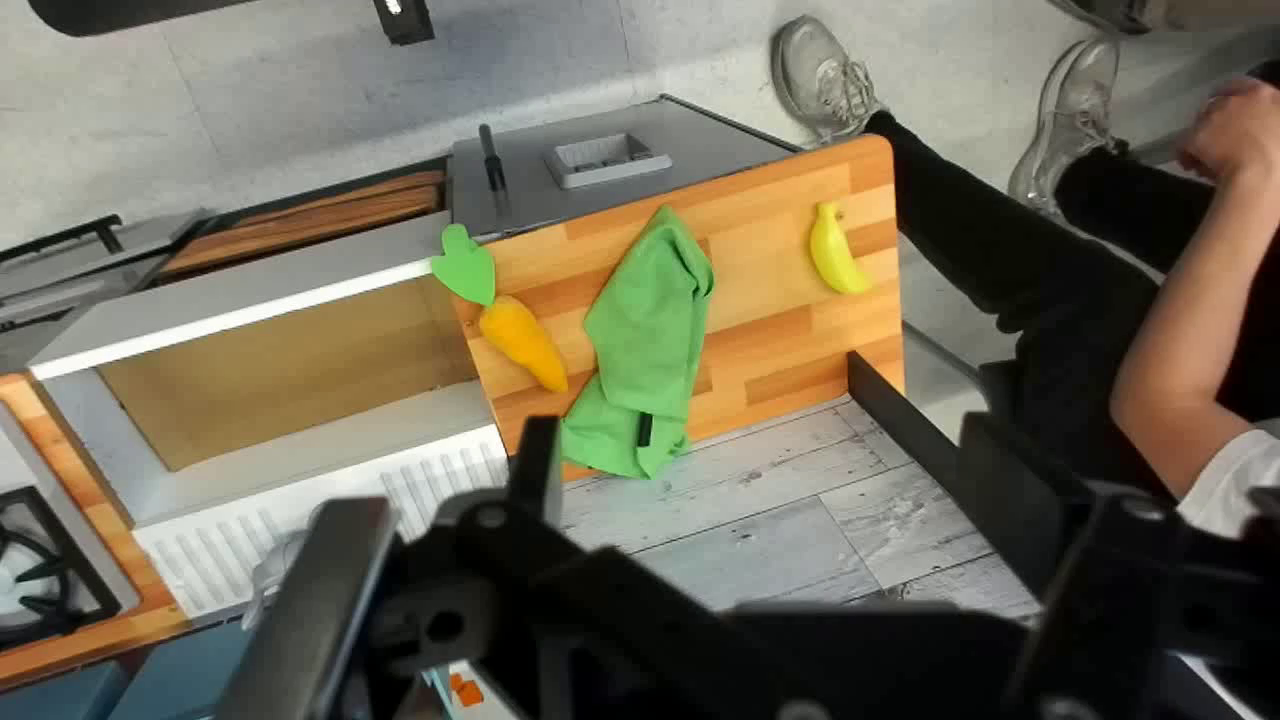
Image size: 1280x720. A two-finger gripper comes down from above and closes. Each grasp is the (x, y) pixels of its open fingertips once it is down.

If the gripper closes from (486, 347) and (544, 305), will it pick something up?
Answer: Yes

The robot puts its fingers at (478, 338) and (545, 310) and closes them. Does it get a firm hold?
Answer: Yes

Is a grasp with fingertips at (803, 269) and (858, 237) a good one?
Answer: Yes

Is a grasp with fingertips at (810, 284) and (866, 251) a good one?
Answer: Yes

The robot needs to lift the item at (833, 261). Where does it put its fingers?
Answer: [[805, 269], [857, 238]]

